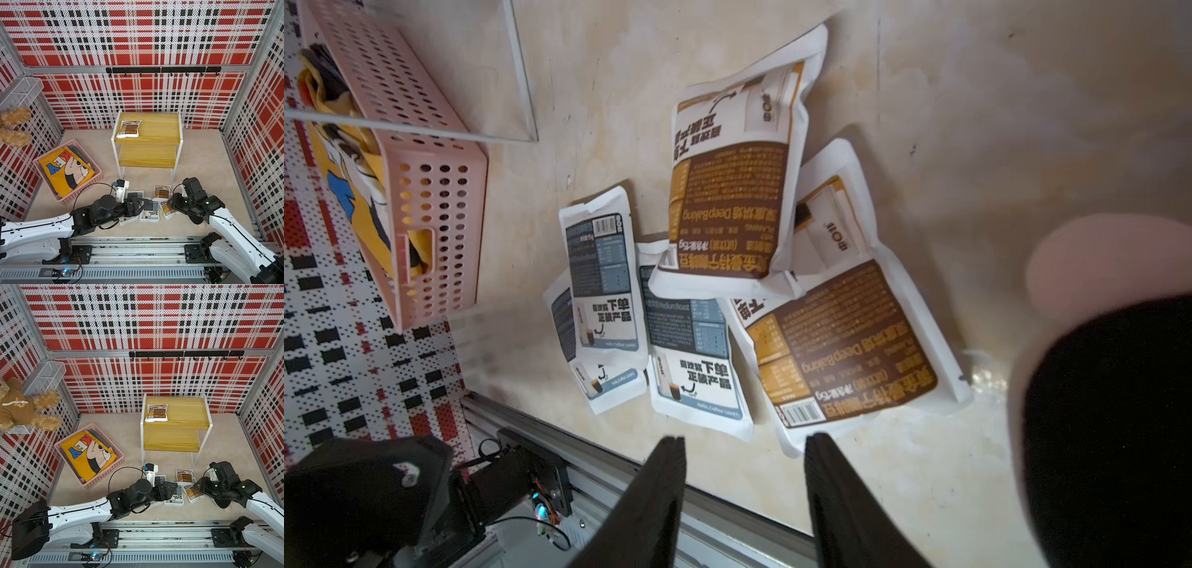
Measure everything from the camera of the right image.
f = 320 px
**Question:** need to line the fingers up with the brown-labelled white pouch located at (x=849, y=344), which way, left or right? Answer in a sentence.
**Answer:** In the photo, the brown-labelled white pouch located at (x=849, y=344) is found to the right of the gripper.

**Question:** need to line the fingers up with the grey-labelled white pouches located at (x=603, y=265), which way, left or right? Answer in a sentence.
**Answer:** In the photo, the grey-labelled white pouches located at (x=603, y=265) is found to the left of the gripper.

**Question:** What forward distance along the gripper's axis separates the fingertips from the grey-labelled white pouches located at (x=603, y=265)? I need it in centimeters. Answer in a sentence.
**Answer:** Only counting the approach direction, the grey-labelled white pouches located at (x=603, y=265) is forward of the fingertip plane by 15.7 cm.

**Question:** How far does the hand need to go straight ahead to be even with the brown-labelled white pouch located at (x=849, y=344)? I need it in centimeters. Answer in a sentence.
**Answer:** Only counting the approach direction, the brown-labelled white pouch located at (x=849, y=344) is forward of the fingertip plane by 5.1 cm.

